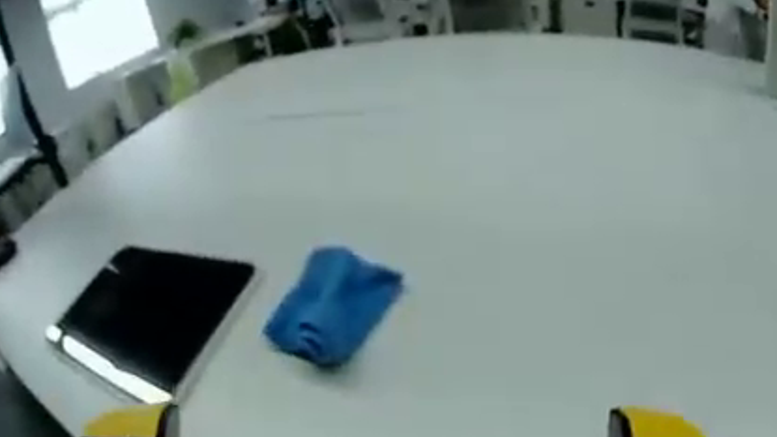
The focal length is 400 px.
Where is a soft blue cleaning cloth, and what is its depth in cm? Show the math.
Position in the image: (343, 291)
Edge pixels: (296, 283), (370, 331)
Size in the image = sqrt((370 - 296)^2 + (331 - 283)^2) = 88 px
Actual size: about 6.2 cm
Distance from the camera = focal length * actual size / size in the image = 400 * 6.2 / 88 = 28.2 cm
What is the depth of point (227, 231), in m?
0.405
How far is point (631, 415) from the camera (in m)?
0.089
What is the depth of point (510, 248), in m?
0.306
